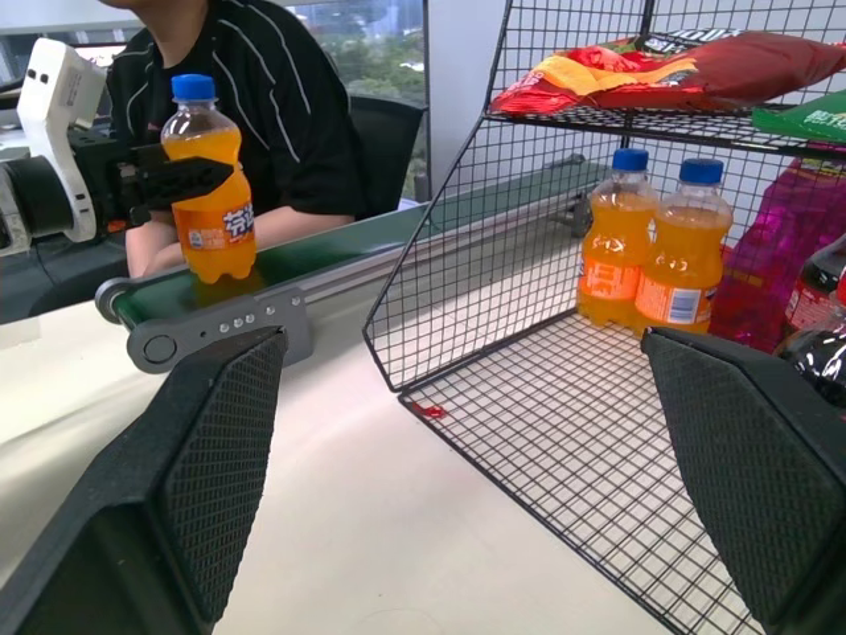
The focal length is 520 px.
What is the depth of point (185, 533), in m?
0.06
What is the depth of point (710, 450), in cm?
7.9
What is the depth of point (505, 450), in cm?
35.1
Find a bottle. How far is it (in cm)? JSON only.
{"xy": [624, 201], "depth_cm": 42.9}
